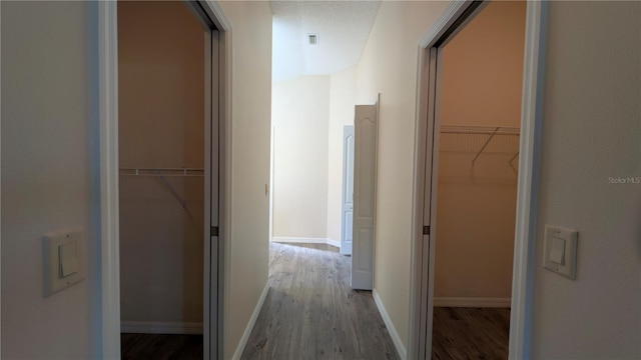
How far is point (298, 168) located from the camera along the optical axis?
5383 millimetres

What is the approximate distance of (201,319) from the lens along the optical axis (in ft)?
7.85

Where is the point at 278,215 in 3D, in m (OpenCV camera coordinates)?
(-0.78, 0.67, 5.49)

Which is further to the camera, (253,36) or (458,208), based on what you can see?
(458,208)

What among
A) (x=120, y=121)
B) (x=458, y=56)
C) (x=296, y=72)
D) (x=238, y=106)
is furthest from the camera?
(x=296, y=72)

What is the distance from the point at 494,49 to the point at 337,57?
2203 mm

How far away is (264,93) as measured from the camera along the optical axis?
9.31 feet

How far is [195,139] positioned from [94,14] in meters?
1.72

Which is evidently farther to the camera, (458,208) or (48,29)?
(458,208)

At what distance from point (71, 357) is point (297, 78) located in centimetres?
519

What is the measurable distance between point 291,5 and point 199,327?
10.3 ft

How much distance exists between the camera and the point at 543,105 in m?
0.79

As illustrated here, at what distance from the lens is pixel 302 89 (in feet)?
17.5

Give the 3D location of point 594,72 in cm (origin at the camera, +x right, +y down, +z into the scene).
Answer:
(62, -24, 66)

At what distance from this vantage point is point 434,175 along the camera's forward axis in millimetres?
1818

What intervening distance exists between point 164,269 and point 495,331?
9.39ft

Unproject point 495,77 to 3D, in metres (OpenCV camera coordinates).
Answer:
(1.73, -1.02, 2.90)

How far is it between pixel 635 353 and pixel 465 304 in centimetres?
276

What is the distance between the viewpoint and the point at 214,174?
1.70 meters

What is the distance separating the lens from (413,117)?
75.2 inches

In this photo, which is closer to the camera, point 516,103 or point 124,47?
point 124,47

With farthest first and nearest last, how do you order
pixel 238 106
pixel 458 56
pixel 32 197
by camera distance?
1. pixel 458 56
2. pixel 238 106
3. pixel 32 197

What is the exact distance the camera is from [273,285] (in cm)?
343
